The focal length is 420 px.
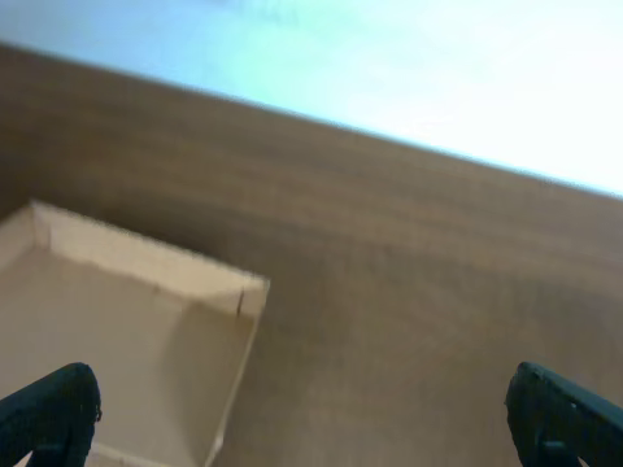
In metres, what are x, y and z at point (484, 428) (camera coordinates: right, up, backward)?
(0.157, -0.177, -0.380)

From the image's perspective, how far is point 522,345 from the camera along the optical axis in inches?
16.76

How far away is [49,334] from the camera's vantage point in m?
0.353

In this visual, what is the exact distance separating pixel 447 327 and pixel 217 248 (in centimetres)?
24.2

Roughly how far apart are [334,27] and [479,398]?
1.249 feet

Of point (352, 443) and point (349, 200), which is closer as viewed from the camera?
point (352, 443)

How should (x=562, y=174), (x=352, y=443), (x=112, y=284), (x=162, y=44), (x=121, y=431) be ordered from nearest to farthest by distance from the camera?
1. (x=121, y=431)
2. (x=352, y=443)
3. (x=112, y=284)
4. (x=162, y=44)
5. (x=562, y=174)

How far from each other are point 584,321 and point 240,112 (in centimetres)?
45.2

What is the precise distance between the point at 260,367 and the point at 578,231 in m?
0.412

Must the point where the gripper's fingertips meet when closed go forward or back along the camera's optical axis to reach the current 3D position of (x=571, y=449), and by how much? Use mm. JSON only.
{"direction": "back", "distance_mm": 20}

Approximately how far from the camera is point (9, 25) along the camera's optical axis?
47.2cm

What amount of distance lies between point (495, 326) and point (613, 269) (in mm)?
185

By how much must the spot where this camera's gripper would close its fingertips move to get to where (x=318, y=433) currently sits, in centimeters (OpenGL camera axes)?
(0.8, -13.5, -25.9)

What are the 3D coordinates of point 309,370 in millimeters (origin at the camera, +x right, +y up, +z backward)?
(-2, -123, -378)

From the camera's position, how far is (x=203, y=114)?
49.4 cm

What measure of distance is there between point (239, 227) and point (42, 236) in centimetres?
17.8

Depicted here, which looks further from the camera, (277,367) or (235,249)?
(235,249)

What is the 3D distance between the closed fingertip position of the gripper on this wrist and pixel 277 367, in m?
0.293

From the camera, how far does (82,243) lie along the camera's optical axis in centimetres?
36.2

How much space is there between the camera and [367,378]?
384 millimetres

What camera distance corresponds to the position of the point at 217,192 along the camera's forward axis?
1.468ft

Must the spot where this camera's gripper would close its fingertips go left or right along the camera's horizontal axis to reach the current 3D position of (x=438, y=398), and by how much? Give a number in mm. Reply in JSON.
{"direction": "right", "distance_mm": 118}

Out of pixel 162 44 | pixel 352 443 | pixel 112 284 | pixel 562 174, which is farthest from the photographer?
pixel 562 174

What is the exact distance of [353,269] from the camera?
1.423 ft

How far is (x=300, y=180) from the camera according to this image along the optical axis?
0.474m

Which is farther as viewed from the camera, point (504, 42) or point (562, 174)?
point (562, 174)

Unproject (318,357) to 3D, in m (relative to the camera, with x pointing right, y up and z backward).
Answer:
(0.006, -0.113, -0.385)
